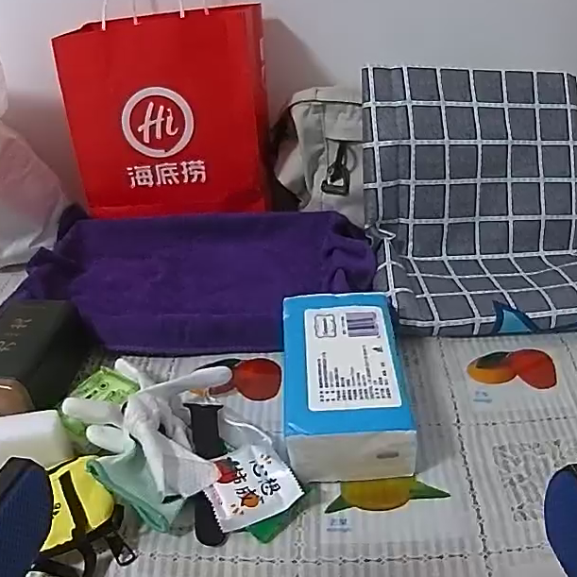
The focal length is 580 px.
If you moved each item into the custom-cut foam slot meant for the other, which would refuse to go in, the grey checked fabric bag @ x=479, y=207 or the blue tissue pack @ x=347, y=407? The grey checked fabric bag
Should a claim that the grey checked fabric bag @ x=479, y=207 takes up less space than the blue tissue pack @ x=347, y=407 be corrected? Yes
